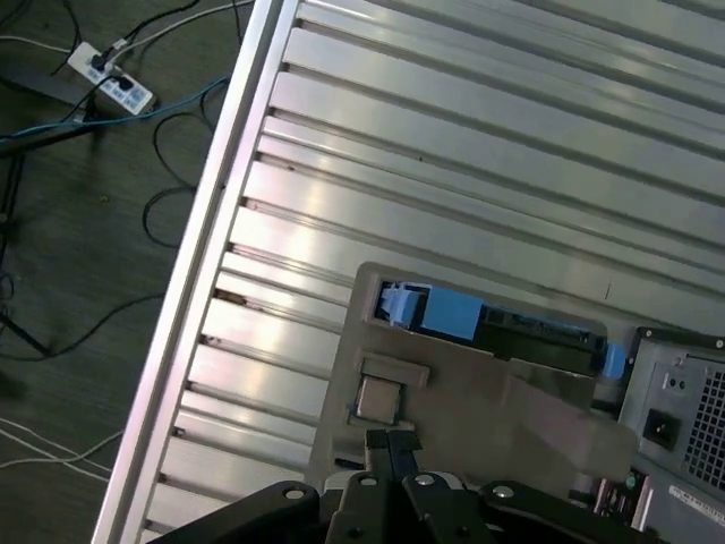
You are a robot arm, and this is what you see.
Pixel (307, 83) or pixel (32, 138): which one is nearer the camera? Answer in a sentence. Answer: Pixel (307, 83) is closest.
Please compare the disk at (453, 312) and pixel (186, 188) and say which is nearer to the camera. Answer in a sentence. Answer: The disk at (453, 312) is closest.
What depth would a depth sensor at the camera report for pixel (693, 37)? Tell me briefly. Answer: Looks like 393 mm.
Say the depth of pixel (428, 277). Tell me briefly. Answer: 379 mm, roughly.
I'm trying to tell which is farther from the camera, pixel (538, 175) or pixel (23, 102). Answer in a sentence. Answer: I think pixel (23, 102).
